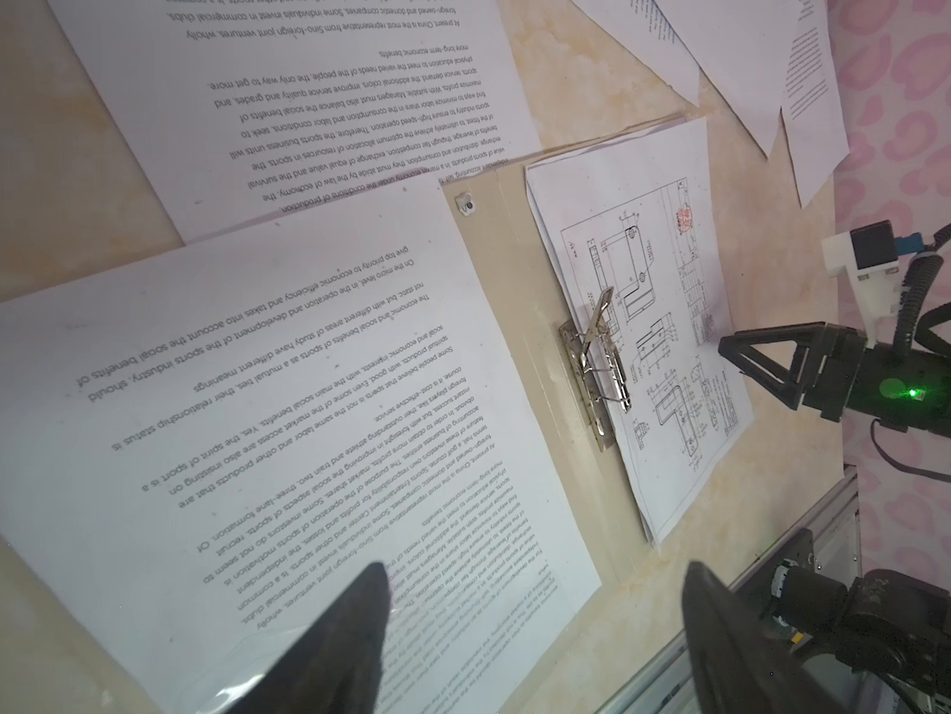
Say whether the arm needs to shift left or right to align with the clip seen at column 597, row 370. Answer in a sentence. Measured against the claw, the clip seen at column 597, row 370 lies right.
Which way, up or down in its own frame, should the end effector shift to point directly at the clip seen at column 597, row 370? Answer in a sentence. To aim directly at the clip seen at column 597, row 370, the end effector must shift, in its own frame, down.
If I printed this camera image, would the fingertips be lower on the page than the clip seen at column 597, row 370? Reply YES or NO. YES.
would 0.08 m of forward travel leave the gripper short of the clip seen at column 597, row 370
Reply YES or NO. YES
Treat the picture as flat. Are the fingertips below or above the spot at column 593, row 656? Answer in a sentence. In the picture, the fingertips are above the spot at column 593, row 656.
